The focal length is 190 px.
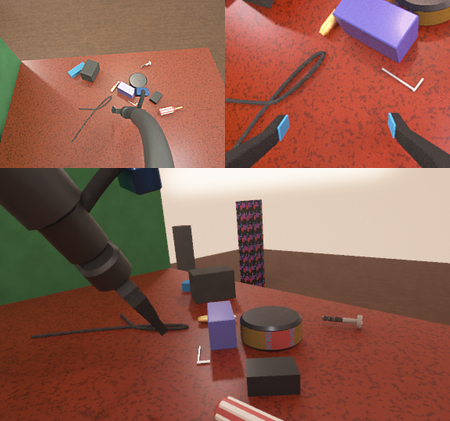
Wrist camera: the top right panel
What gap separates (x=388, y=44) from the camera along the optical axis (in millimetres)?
168

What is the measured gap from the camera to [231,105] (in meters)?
0.28

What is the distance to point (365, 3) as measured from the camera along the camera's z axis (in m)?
0.18

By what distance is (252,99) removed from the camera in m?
0.27

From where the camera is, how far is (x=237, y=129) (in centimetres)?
26.3

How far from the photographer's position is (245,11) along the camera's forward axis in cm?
30.7

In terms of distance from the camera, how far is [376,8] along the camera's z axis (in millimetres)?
179

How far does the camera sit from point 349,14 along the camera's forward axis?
0.19 m
